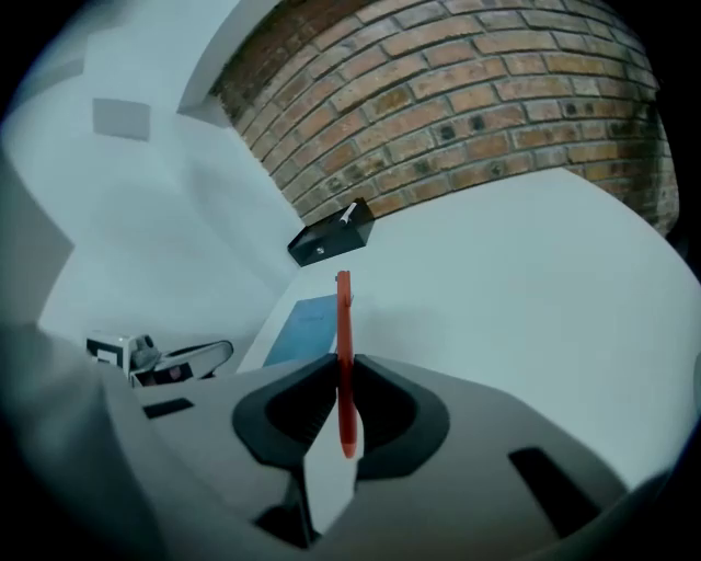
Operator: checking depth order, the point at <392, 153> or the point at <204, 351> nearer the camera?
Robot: the point at <204, 351>
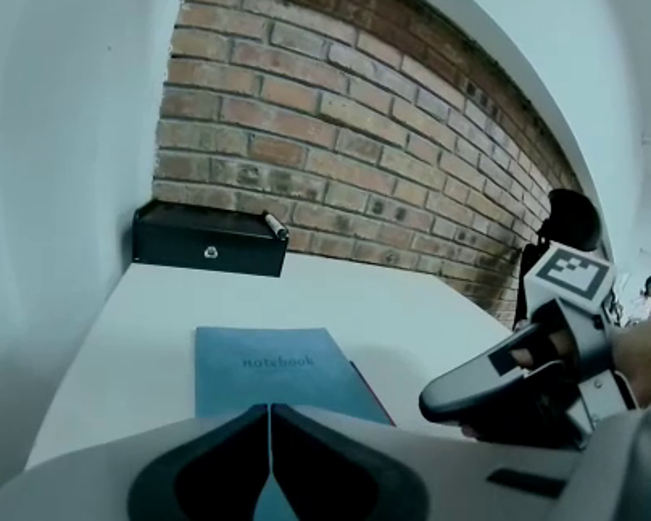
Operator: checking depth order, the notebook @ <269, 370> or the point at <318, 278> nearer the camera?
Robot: the notebook @ <269, 370>
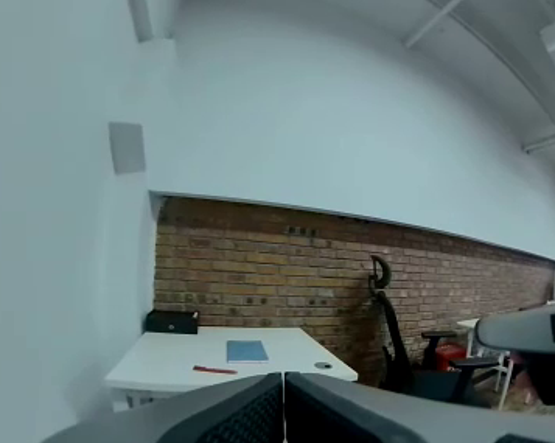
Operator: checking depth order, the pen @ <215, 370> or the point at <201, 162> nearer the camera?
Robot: the pen @ <215, 370>
